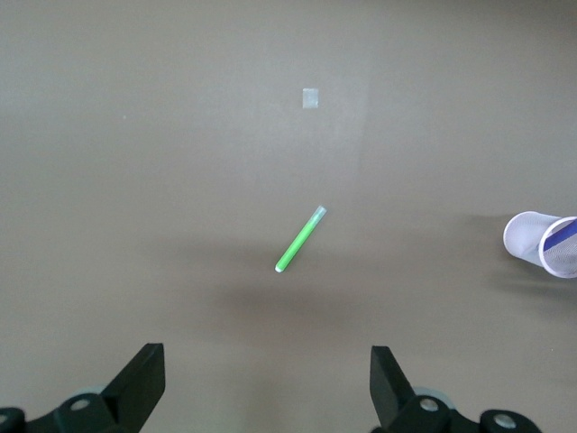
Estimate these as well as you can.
Operator: teleop check: sideways distance from claw to the green pen? I need it in mm.
Robot: right by 24
Operator: How far should the end effector advance along its axis to be level with the green pen? I need it in mm.
Robot: 423
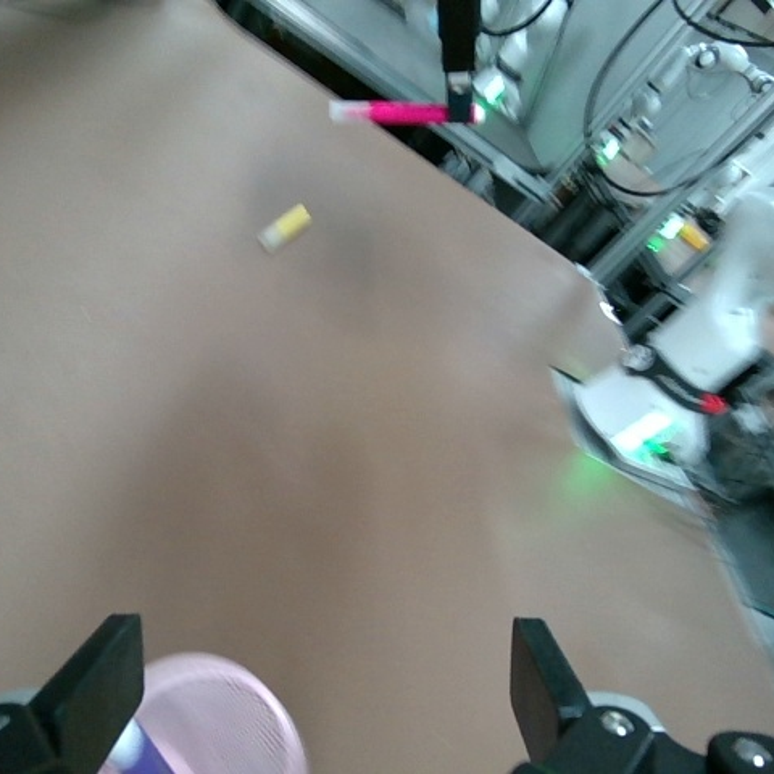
Operator: teleop check: sideways distance from claw to the holder located at column 229, row 719? I need it in mm.
Robot: left by 58
Operator: How far should the end effector advance along its axis to be level with the holder located at column 229, row 719? I need it in mm.
Robot: 130
